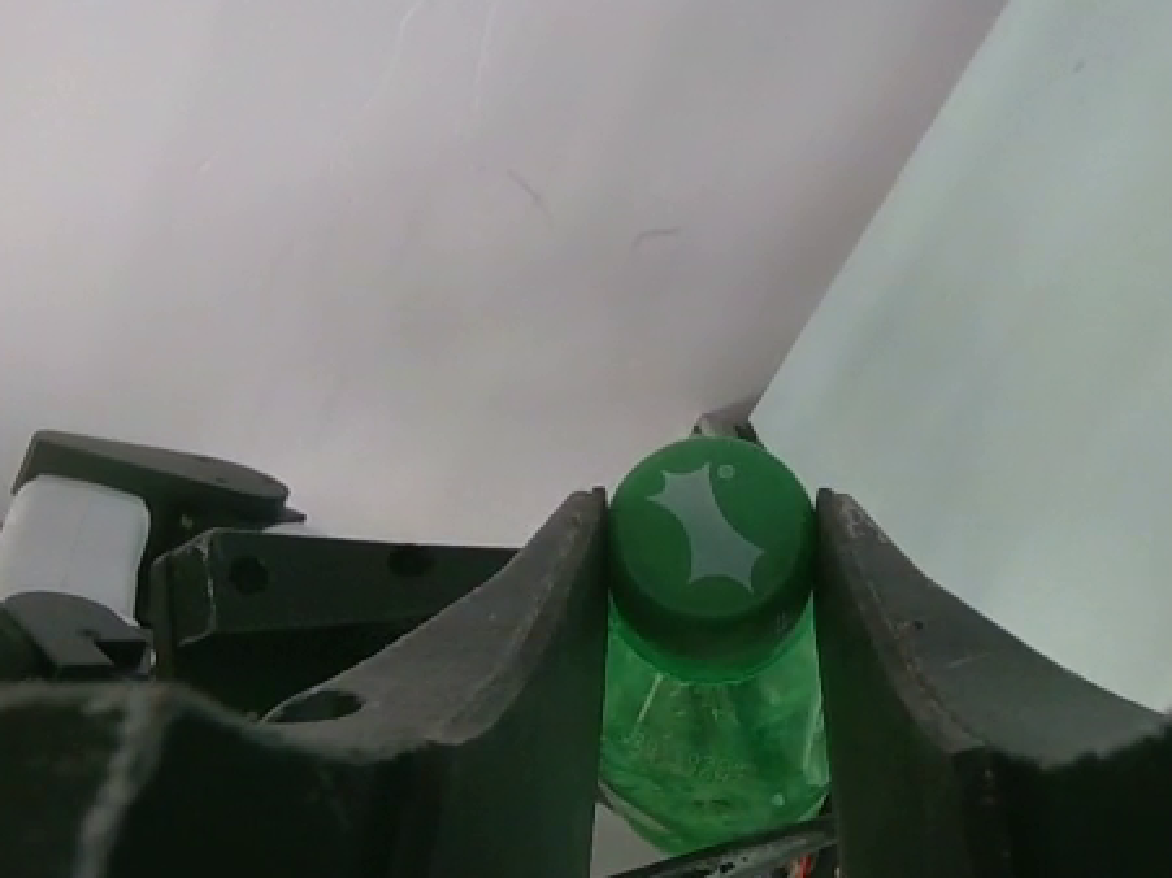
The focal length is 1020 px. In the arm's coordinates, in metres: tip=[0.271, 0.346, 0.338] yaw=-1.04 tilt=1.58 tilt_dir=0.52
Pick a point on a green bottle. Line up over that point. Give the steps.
Green bottle: pixel (715, 746)
Going straight down, the gripper lands: right of the image
Error right in the image ≈ -0.039 m
Error up in the image ≈ -0.018 m
Image right, in the arm's axes = (cos(yaw), sin(yaw)) = (cos(-1.04), sin(-1.04)) = (0.506, -0.862)
Image up, in the arm's axes = (-sin(yaw), cos(yaw)) = (0.862, 0.506)
Move = error right × image right + error up × image up = -0.039 × (0.506, -0.862) + (-0.018) × (0.862, 0.506) = (-0.035, 0.025) m
New position = tip + move = (0.271, 0.346) + (-0.035, 0.025) = (0.236, 0.371) m
Distance to move = √((-0.035)² + 0.025²) = 0.043 m
Lined up before the move (within 0.02 m)? 0.043 ≥ 0.02, so no
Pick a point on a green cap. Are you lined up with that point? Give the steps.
Green cap: pixel (708, 518)
Going straight down, the gripper lands: right of the image
Error right in the image ≈ 0.010 m (measured in the arm's xy plane; from this camera angle, the point appears left of the landing spot)
Error up in the image ≈ -0.009 m
Image right, in the arm's axes = (cos(yaw), sin(yaw)) = (cos(-1.04), sin(-1.04)) = (0.506, -0.862)
Image up, in the arm's axes = (-sin(yaw), cos(yaw)) = (0.862, 0.506)
Move = error right × image right + error up × image up = 0.010 × (0.506, -0.862) + (-0.009) × (0.862, 0.506) = (-0.003, -0.013) m
New position = tip + move = (0.271, 0.346) + (-0.003, -0.013) = (0.268, 0.333) m
Distance to move = √((-0.003)² + (-0.013)²) = 0.013 m
Lined up (within 0.02 m)? 0.013 < 0.02, so yes
